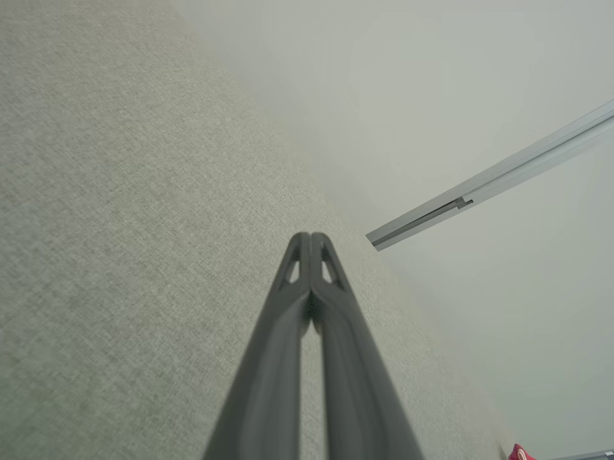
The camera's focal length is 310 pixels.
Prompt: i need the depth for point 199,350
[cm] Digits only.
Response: 17.3

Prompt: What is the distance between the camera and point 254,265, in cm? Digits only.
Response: 23.6

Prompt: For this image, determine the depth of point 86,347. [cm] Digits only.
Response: 13.8

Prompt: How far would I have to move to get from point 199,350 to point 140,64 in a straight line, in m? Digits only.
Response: 0.234

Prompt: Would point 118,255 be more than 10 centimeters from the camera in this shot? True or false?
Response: true

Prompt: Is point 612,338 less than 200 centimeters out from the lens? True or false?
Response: true

